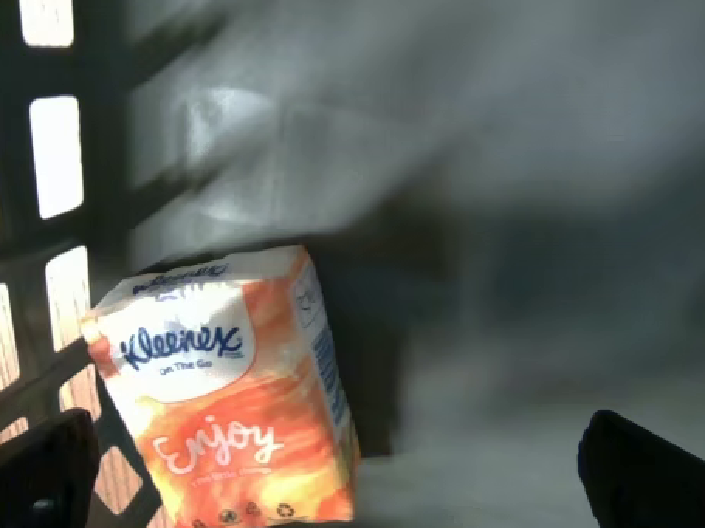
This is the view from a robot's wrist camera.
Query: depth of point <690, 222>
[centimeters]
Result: About 12 centimeters
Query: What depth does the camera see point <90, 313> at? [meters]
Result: About 0.12 meters
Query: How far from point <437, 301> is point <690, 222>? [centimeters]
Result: About 6 centimeters
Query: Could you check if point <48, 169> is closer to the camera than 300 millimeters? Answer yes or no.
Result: Yes
